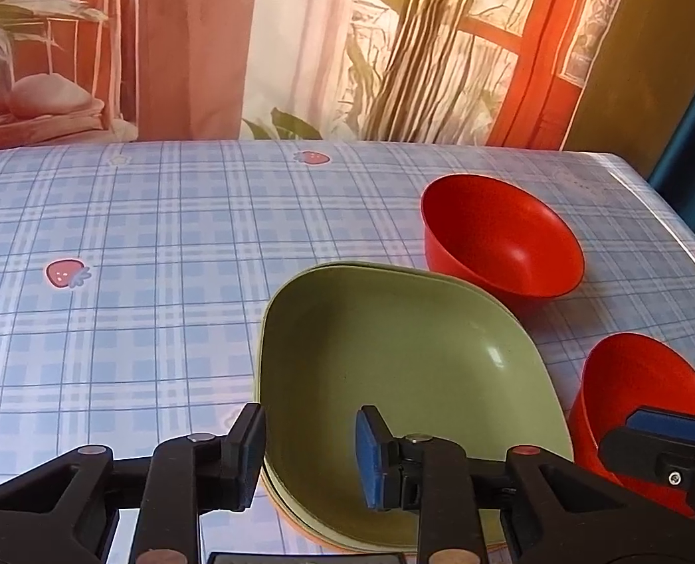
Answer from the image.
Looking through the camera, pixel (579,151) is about 56.0 centimetres away.
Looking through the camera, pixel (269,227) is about 33.1 centimetres away.
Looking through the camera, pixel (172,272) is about 28.4 centimetres away.
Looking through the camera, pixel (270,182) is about 36.8 centimetres away.
